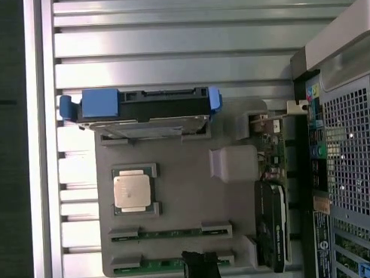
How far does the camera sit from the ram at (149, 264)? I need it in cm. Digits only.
34.8
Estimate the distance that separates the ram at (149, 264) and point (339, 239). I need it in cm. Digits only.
21.9
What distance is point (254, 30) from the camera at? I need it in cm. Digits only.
39.1
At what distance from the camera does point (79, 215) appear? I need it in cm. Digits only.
37.0
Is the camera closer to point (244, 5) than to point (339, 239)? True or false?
False
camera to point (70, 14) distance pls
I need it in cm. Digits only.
38.8
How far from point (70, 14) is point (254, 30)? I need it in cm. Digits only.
23.9
